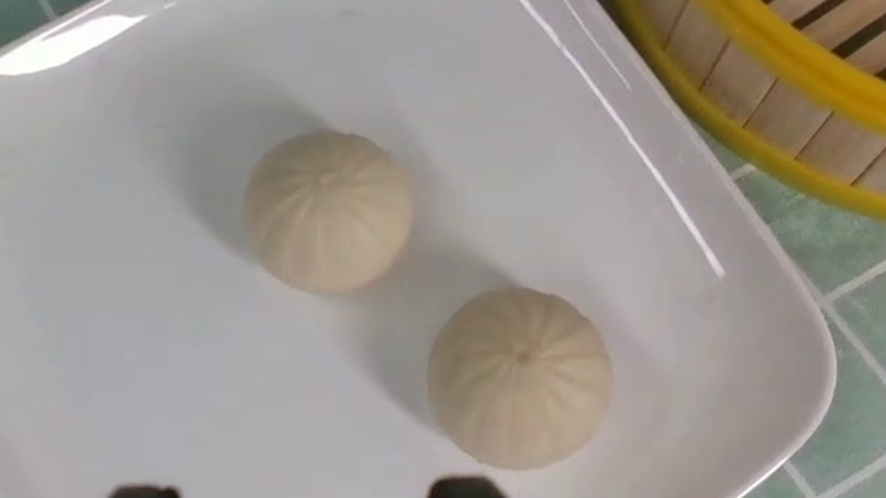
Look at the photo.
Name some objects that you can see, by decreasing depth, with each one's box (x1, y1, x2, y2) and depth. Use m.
beige round bun: [245, 132, 413, 293], 0.414 m
beige round bun: [429, 288, 612, 469], 0.387 m

